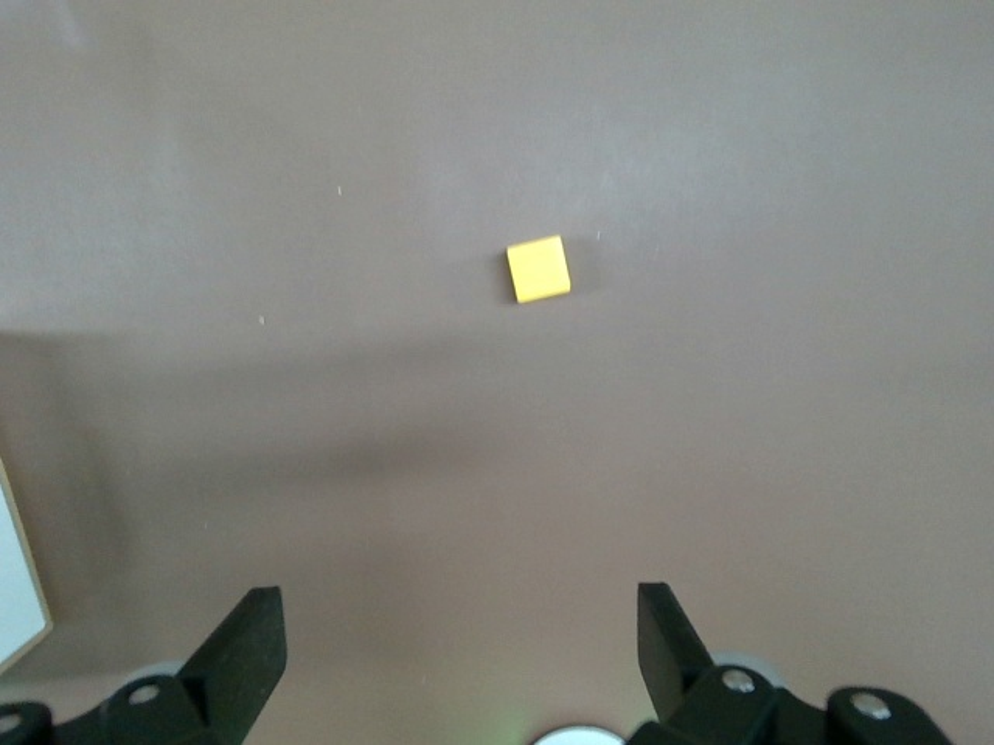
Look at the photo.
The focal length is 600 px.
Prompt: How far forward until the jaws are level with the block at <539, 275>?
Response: 0.416m

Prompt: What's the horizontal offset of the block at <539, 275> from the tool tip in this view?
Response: Right 0.051m

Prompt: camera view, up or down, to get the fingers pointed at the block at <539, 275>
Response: Up

